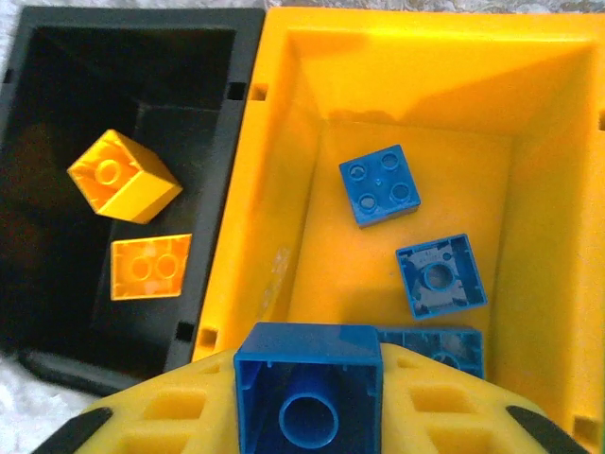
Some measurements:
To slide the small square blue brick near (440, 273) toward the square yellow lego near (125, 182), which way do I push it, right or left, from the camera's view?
Left.

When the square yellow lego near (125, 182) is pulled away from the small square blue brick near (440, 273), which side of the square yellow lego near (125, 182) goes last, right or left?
Right.

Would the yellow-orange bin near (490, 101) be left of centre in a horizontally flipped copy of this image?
Yes.

